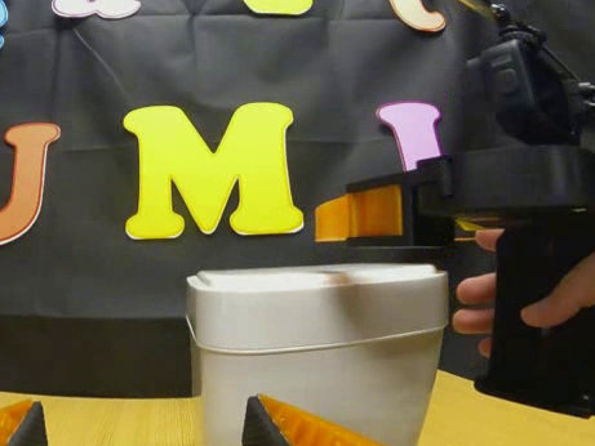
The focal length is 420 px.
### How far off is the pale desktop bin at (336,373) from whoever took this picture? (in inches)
It's 9.6 in away.

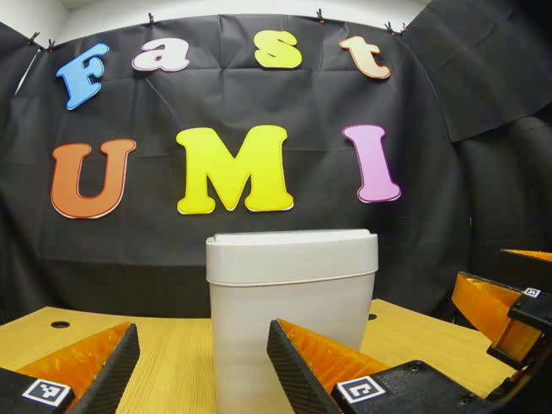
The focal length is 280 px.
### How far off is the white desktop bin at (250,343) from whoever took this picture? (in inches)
It's 8.9 in away.

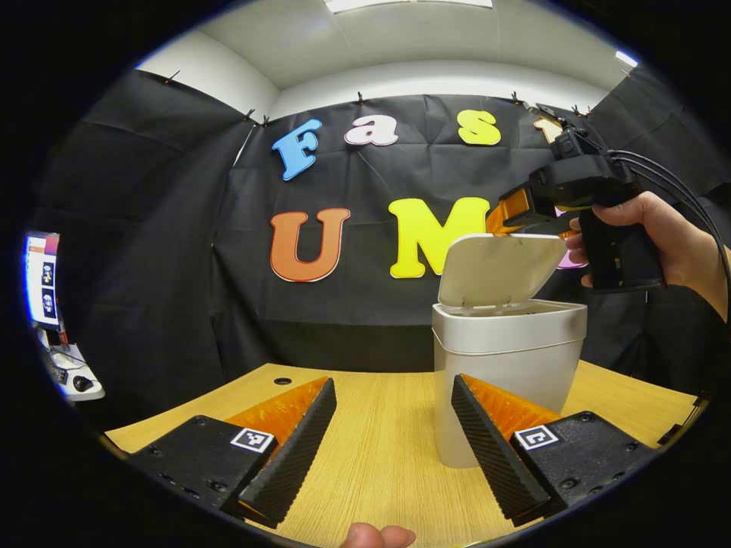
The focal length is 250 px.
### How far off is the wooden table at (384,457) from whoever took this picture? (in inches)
It's 11.1 in away.

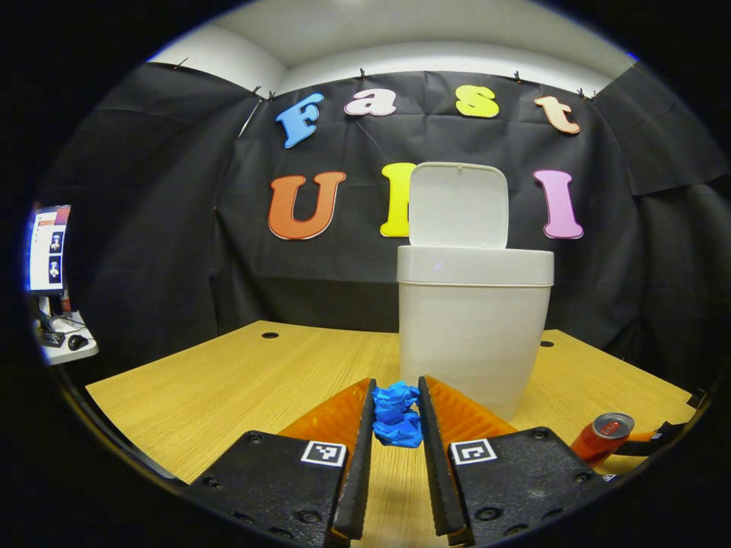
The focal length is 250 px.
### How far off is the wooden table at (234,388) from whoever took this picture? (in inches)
It's 13.8 in away.

